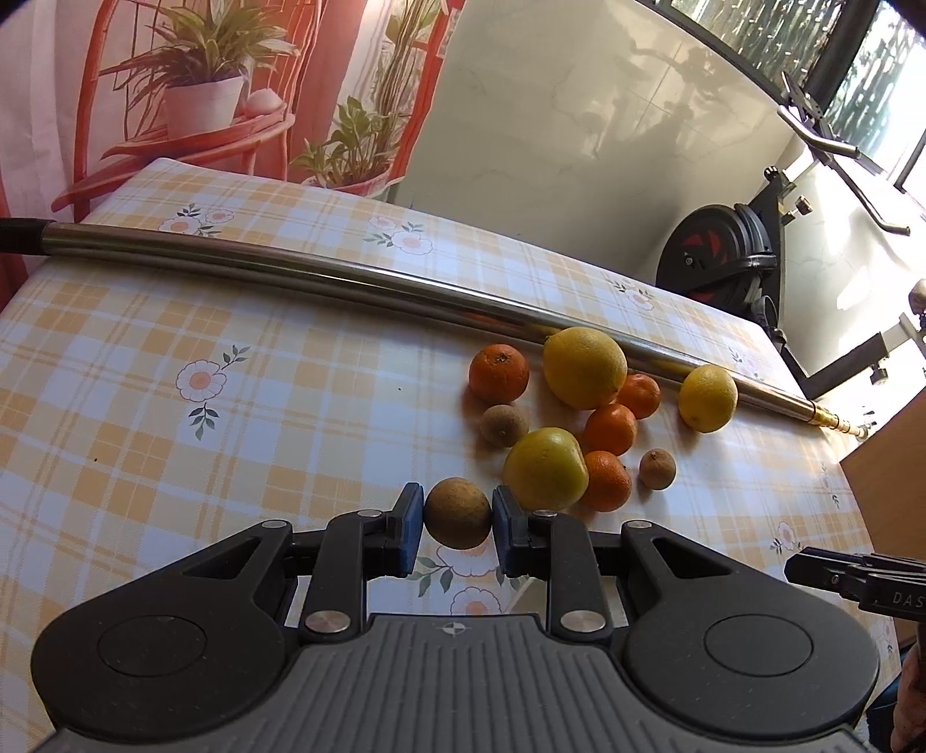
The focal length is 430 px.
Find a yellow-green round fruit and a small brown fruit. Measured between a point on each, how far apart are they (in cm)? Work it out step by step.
Yellow-green round fruit: at (583, 364), depth ≈ 27.6 cm
Small brown fruit: at (503, 424), depth ≈ 25.2 cm
Difference across the image ≈ 6.7 cm
Depth difference = 27.6 - 25.2 = 2.4 cm
Straight-line distance = √(difference across the image² + depth difference²) = √(6.7² + 2.4²) = 7.1 cm
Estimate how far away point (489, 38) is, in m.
0.925
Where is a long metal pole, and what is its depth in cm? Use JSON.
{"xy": [345, 281], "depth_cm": 28.6}
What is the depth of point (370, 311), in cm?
30.2
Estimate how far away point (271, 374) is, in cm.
24.3
